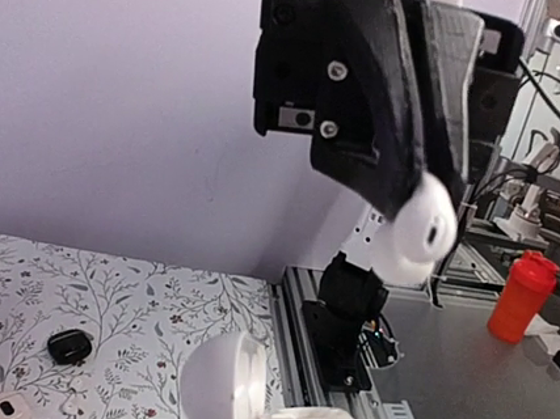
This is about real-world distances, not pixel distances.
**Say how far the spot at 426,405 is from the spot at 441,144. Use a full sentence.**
The real-world distance between the spot at 426,405 and the spot at 441,144 is approximately 21.9 inches.

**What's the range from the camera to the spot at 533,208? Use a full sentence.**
In camera coordinates, the spot at 533,208 has a depth of 49.4 inches.

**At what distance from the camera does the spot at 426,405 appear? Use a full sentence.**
Measured from the camera, the spot at 426,405 is 21.5 inches away.

